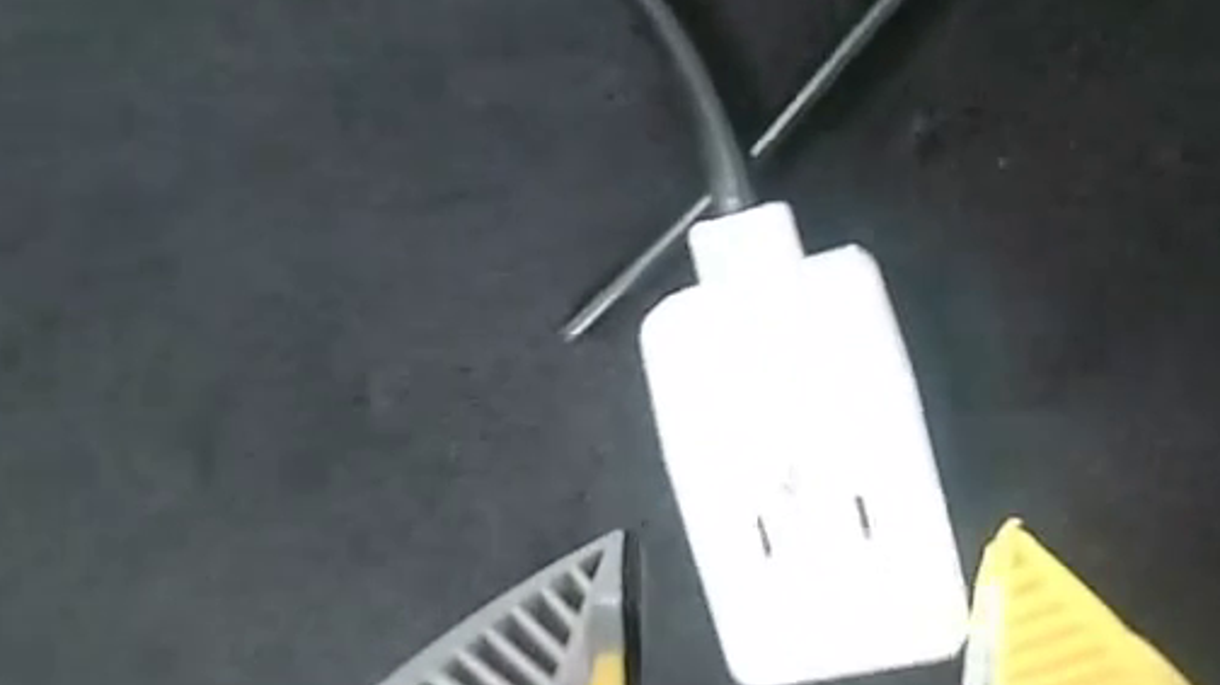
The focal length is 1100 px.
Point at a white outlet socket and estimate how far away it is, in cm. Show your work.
Pixel: (802, 473)
Edge pixels: (736, 214), (854, 674)
Apparent size = sqrt((854 - 736)**2 + (674 - 214)**2) = 475 px
Real size ~ 5.3 cm
Distance = focal length * real size / apparent size = 1100 * 5.3 / 475 = 12.3 cm
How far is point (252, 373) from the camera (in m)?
0.15
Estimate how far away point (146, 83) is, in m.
0.14
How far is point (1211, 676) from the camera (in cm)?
16.0
